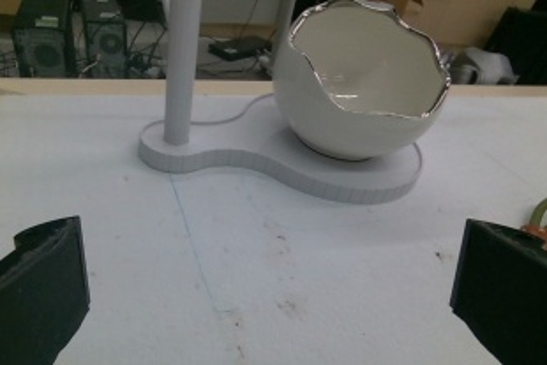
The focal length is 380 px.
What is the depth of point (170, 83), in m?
0.274
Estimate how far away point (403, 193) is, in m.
0.316
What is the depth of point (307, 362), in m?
0.195
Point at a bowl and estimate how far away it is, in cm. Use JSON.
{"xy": [360, 83], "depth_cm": 35.5}
